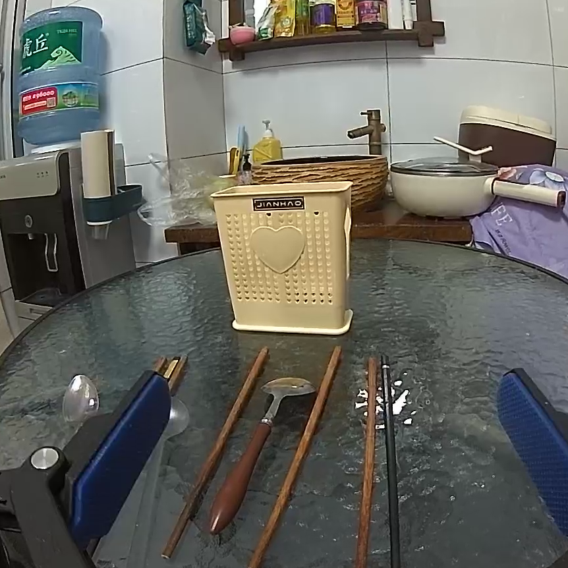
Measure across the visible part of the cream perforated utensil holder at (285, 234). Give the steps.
Real size ≈ 13.5 cm
Edge pixels: (223, 259), (348, 258)
Size in pixels = √((348 - 223)² + (259 - 258)²) = 125 px
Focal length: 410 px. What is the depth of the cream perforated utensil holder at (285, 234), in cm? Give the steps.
Depth = focal length × real size / size in pixels = 410 × 13.5 / 125 = 44.3 cm
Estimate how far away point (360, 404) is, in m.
0.314
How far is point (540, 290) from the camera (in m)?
0.514
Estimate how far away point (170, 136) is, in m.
1.057
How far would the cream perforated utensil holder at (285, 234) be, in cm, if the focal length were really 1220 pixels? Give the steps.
Depth = focal length × real size / size in pixels = 1220 × 13.5 / 125 = 131.8 cm
